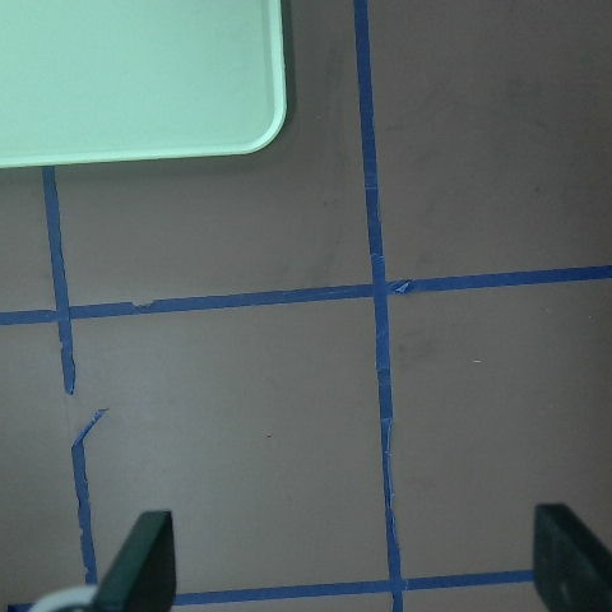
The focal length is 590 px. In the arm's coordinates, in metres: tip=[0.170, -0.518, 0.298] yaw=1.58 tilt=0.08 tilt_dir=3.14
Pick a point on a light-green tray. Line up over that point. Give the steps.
Light-green tray: pixel (7, 83)
Where the gripper would land: (325, 373)
Error right in the picture: about -0.231 m
Error up in the picture: about 0.224 m
Picture right, in the arm's axes = (cos(yaw), sin(yaw)) = (cos(1.58), sin(1.58)) = (-0.009, 1.000)
Picture up, in the arm's axes = (-sin(yaw), cos(yaw)) = (-1.000, -0.009)
Move = error right * picture right + error up * picture up = -0.231 * (-0.009, 1.000) + 0.224 * (-1.000, -0.009) = (-0.222, -0.233) m
New position = tip + move = (0.170, -0.518) + (-0.222, -0.233) = (-0.052, -0.751) m
Length of the move = sqrt((-0.222)^2 + (-0.233)^2) = 0.322 m
Already lined up (within 0.02 m)? 0.322 >= 0.02, so no
